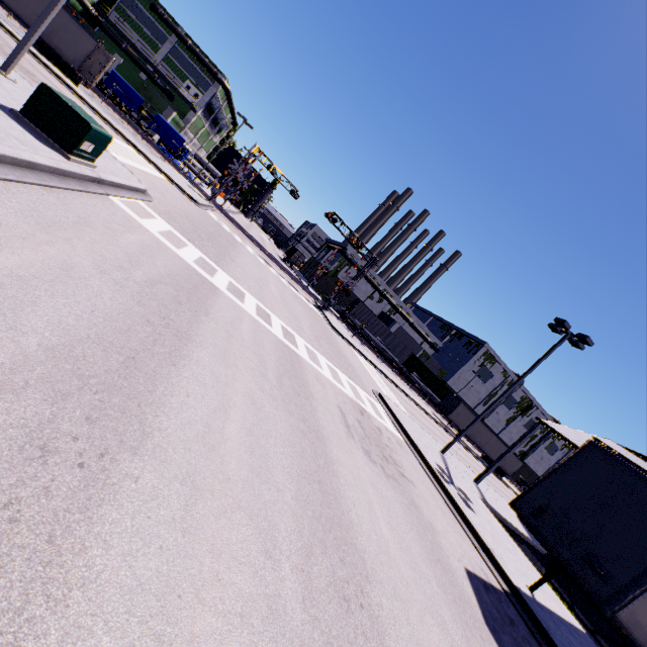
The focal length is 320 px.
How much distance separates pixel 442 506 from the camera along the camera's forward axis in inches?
425

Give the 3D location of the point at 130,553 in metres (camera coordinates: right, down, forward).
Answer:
(-1.54, 1.84, 2.59)

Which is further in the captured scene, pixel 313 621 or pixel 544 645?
pixel 544 645

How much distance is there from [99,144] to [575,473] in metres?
15.5

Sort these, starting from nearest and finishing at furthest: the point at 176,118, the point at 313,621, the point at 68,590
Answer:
1. the point at 68,590
2. the point at 313,621
3. the point at 176,118

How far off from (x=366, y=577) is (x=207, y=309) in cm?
661

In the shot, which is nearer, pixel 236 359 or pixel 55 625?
pixel 55 625

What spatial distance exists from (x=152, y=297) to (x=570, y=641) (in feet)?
46.0

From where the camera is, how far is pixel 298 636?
3135 mm

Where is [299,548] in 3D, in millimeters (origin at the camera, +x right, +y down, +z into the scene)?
(-301, 2846, 4094)

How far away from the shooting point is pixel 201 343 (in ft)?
21.7

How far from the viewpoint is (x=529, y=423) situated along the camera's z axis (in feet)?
235

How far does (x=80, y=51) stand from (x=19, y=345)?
106 feet

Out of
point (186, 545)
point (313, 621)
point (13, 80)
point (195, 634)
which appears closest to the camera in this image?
point (195, 634)

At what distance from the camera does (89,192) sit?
28.0 feet

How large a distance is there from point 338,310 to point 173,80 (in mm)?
45446

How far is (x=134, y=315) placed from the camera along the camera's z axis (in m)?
5.46

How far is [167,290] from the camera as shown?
739 cm

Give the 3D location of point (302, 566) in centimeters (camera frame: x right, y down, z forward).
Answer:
(-25, 292, 389)

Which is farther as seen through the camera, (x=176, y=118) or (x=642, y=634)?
(x=176, y=118)

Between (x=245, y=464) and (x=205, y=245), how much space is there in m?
12.9

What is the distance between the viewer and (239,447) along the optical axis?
189 inches

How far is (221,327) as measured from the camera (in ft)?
27.0
